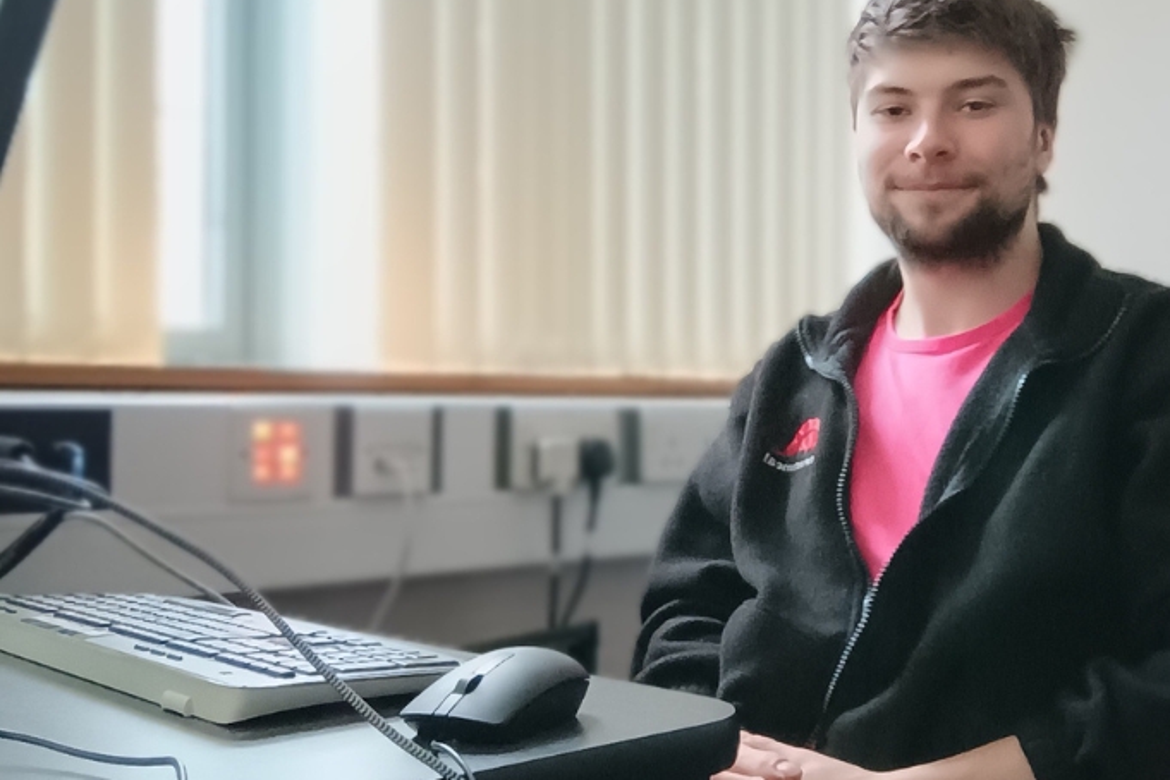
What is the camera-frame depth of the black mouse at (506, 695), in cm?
62.5
